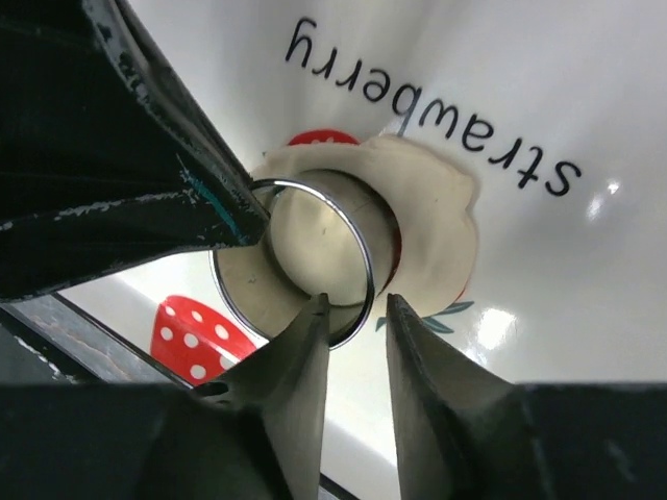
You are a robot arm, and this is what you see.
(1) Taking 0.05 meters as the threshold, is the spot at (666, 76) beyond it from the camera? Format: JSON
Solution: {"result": true}
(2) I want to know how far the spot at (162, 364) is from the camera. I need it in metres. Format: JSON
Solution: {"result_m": 0.225}
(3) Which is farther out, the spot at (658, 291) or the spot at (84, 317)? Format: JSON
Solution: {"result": "spot at (84, 317)"}
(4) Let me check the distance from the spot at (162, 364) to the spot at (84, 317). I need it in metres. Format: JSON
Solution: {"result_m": 0.068}
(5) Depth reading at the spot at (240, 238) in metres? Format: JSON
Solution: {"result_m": 0.146}
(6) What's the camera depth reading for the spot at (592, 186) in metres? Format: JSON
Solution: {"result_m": 0.132}
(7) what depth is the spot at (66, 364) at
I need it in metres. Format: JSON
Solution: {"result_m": 0.289}
